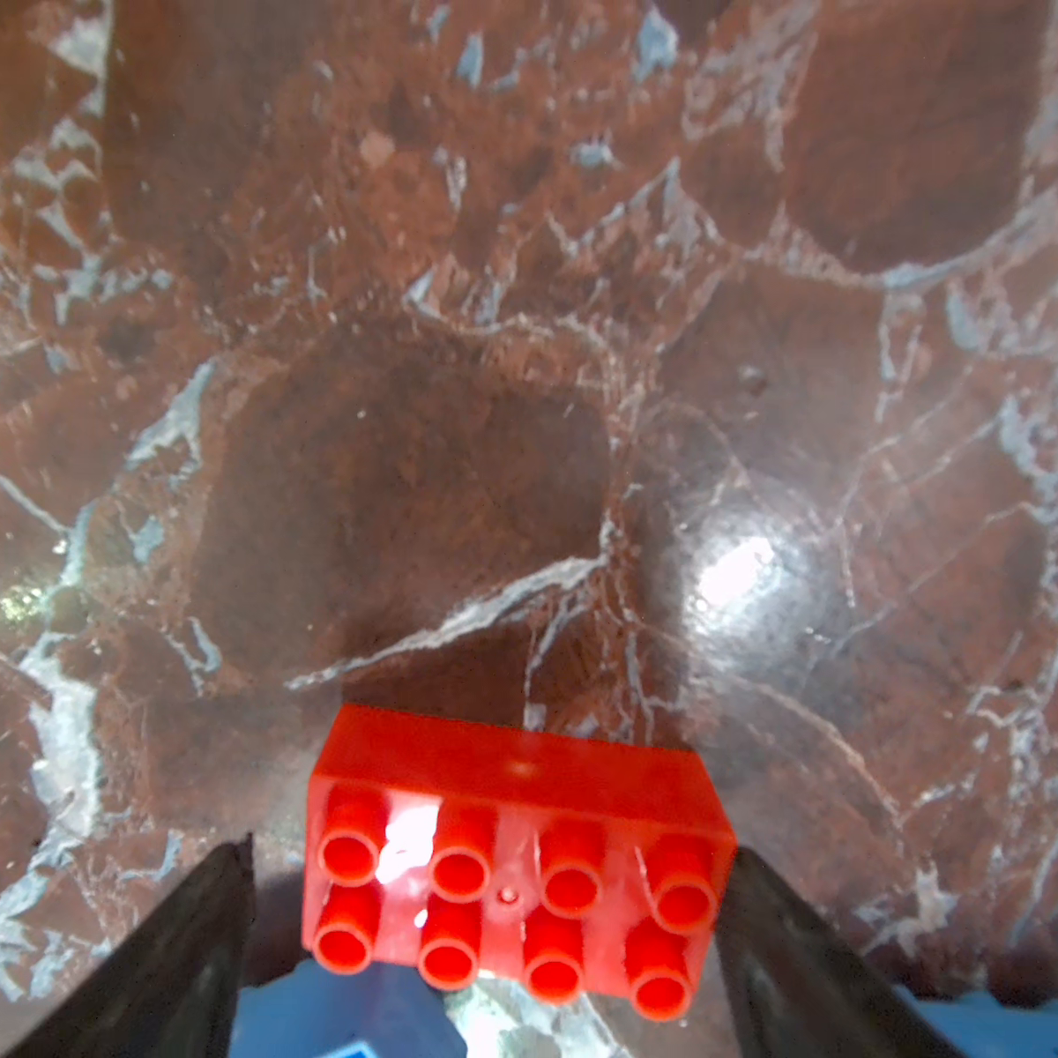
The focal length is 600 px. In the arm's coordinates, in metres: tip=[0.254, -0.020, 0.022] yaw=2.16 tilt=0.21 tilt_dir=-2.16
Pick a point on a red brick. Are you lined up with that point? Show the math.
Red brick: pixel (510, 770)
Where the gripper would land: (467, 873)
Error right in the image ~ 0.006 m
Error up in the image ~ 0.015 m
Image right, in the arm's axes = (cos(yaw), sin(yaw)) = (cos(2.16), sin(2.16)) = (-0.556, 0.831)
Image up, in the arm's axes = (-sin(yaw), cos(yaw)) = (-0.831, -0.556)
Move = error right * image right + error up * image up = 0.006 * (-0.556, 0.831) + 0.015 * (-0.831, -0.556) = (-0.016, -0.003) m
Goal = tip + move = (0.254, -0.020) + (-0.016, -0.003) = (0.238, -0.023) m
Distance to move = sqrt((-0.016)**2 + (-0.003)**2) = 0.016 m
Lined up (within 0.02 m)? 0.016 < 0.02, so yes
